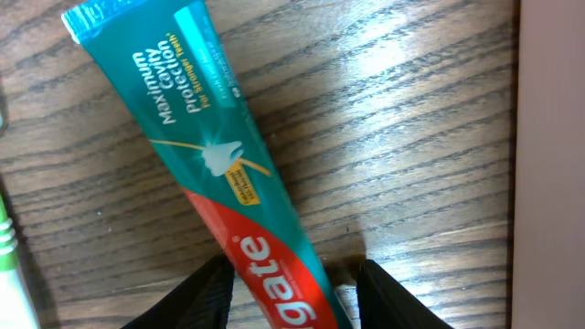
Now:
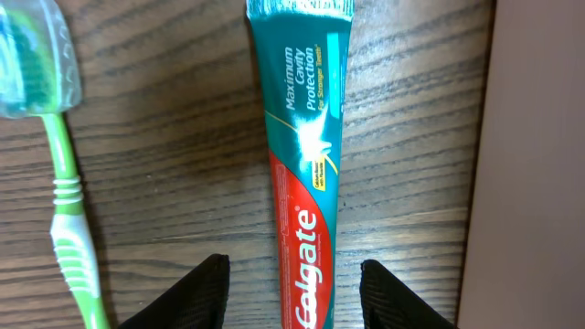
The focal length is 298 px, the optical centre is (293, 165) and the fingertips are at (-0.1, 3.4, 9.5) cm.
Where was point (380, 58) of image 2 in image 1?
[375, 38]
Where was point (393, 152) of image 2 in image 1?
[403, 157]
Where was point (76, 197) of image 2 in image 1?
[7, 247]
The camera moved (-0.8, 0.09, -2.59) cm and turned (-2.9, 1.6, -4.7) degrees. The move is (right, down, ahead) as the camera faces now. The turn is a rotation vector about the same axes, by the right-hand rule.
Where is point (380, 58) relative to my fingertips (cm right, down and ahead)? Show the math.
Match in image 1: (375, 38)
Lens distortion: small
Corrected for the turn = (375, 38) rotated by (2.9, -1.6, 4.7) degrees = (379, 28)
Disparity in y = 28 - 58 = -30 px
Pixels from centre = 28 - 165 = -137 px
Depth = (focal length * move down - pixels from centre * move ahead) / disparity = (298 * 0.09 - (-137) * (-2.59)) / (-30) = (26.82 - 354.83) / (-30) = -328.01 / (-30) = 10.9 cm
Right of the camera = (x - centre x) * depth / focal length = (380 - 293) * 10.9 / 298 = 3.2 cm
Down from the camera = (y - centre y) * depth / focal length = (58 - 165) * 10.9 / 298 = -3.9 cm
Offset = (right, down, depth) - fingertips = (3.2, -3.9, 10.9) - (-0.1, 3.4, 9.5) = (3.3, -7.3, 1.4) cm
If I closed now, would that point be between the fingertips? no
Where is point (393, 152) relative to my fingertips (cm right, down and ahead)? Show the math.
Match in image 1: (403, 157)
Lens distortion: small
Corrected for the turn = (403, 157) rotated by (2.9, -1.6, 4.7) degrees = (395, 151)
Disparity in x = 395 - 393 = 2 px, too small to triangulate
Estimated depth: about 11.9 cm
Right of the camera = (x - centre x) * depth / focal length = (393 - 293) * 11.9 / 298 = 4.0 cm
Down from the camera = (y - centre y) * depth / focal length = (152 - 165) * 11.9 / 298 = -0.5 cm
Offset = (right, down, depth) - fingertips = (4.0, -0.5, 11.9) - (-0.1, 3.4, 9.5) = (4.1, -3.9, 2.4) cm
If I closed now, would that point be between the fingertips? no
